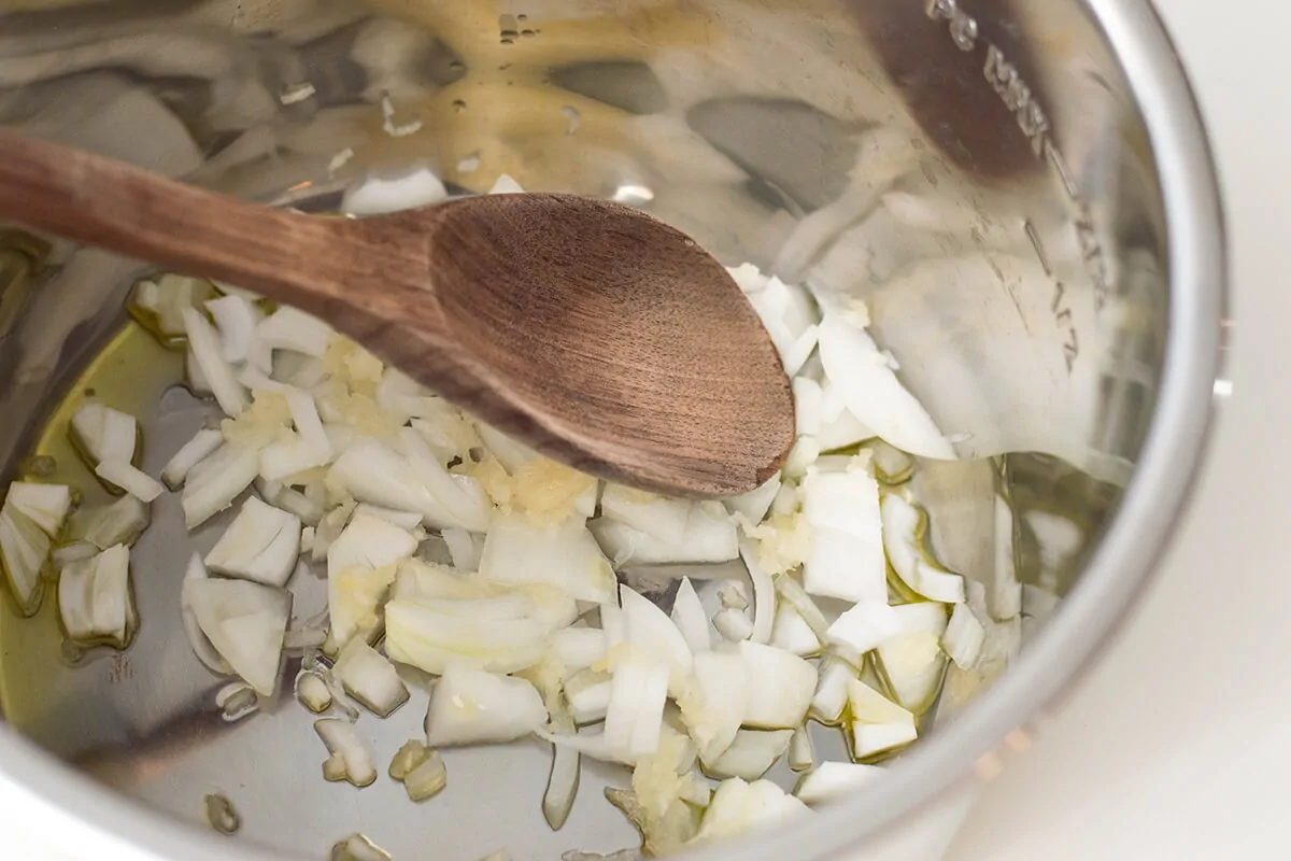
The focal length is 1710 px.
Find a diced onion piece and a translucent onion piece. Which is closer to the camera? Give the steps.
Diced onion piece: pixel (877, 390), depth: about 34.2 cm
Translucent onion piece: pixel (482, 709), depth: about 30.9 cm
Comparison: 30.9 < 34.2
Closer: translucent onion piece
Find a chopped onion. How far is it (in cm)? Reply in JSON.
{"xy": [686, 549], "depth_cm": 32.9}
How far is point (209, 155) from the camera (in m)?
0.35
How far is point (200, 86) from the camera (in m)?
0.34
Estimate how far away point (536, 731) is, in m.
0.31
